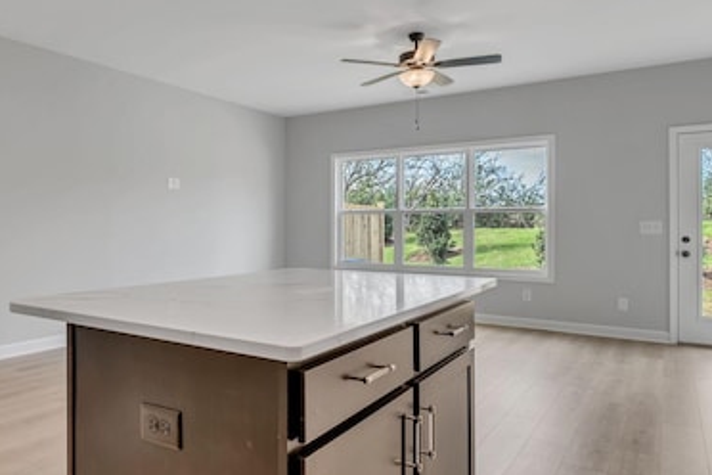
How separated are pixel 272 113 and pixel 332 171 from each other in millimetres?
1108

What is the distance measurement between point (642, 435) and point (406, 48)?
125 inches

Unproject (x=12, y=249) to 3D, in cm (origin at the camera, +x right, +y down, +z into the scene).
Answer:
(-276, 10, 398)

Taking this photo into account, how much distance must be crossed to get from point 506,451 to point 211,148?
4.54 meters

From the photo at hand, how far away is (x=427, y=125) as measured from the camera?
21.6 feet

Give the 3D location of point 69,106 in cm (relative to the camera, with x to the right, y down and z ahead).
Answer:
(-252, -116, 442)

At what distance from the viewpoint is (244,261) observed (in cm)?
673

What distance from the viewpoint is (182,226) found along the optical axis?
5.73 metres

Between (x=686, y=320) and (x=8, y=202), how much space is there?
5.96 meters

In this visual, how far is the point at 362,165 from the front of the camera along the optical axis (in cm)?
716

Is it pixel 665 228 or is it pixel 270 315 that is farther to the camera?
pixel 665 228

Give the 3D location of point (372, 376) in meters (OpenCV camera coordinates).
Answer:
(0.03, 0.31, 1.27)

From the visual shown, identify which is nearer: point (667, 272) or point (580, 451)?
point (580, 451)

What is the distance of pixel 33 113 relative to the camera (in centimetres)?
411

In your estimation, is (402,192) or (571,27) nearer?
(571,27)

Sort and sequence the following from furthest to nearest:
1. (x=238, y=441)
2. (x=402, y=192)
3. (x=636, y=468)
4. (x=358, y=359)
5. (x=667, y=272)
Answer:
(x=402, y=192), (x=667, y=272), (x=636, y=468), (x=358, y=359), (x=238, y=441)

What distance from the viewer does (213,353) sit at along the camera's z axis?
1.08 metres

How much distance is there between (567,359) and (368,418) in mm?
3899

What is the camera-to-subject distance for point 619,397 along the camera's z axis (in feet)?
12.6

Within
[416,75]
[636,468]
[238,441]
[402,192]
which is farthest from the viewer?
[402,192]

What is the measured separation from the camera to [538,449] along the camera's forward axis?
2913 millimetres

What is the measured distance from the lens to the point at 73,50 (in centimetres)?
427

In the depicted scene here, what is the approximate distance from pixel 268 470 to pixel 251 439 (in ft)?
0.21
